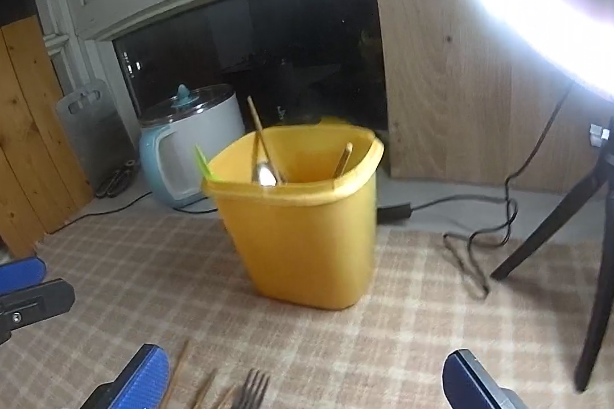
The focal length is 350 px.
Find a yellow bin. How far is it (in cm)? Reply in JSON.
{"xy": [306, 234], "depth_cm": 26.5}
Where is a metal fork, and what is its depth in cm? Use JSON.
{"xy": [243, 407], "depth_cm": 26.1}
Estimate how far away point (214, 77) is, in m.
0.624
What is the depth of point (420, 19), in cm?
36.0
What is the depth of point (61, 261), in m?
0.491
